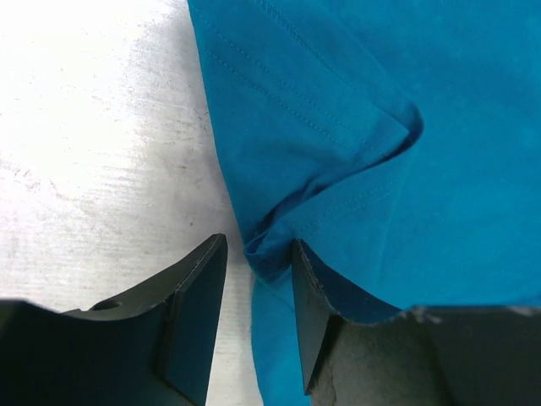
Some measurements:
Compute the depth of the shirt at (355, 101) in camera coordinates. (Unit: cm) 13.8 cm
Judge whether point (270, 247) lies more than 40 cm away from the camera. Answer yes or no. No
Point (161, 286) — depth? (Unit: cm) 8.7 cm
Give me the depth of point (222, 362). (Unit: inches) 7.4 in
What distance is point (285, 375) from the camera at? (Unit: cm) 19.6 cm
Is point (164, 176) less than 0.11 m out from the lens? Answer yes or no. No
